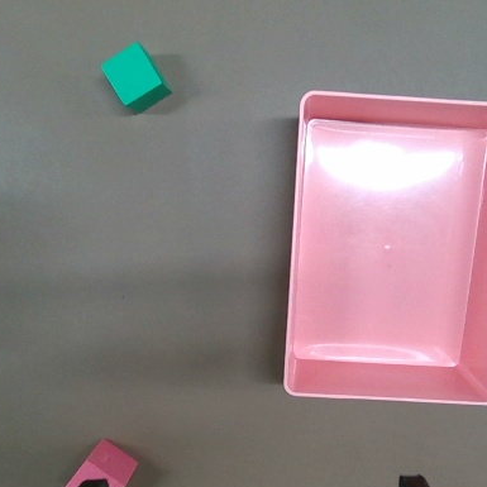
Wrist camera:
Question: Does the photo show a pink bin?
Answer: Yes.

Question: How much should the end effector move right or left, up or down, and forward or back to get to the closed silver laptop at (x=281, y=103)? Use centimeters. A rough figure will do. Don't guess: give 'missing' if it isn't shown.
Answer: missing

